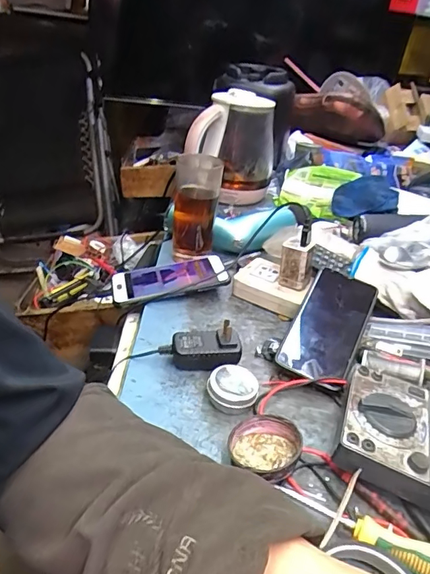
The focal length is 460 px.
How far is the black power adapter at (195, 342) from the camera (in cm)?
48.7
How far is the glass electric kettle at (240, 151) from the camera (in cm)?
87.1
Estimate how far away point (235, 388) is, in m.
0.45
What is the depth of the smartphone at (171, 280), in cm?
62.0
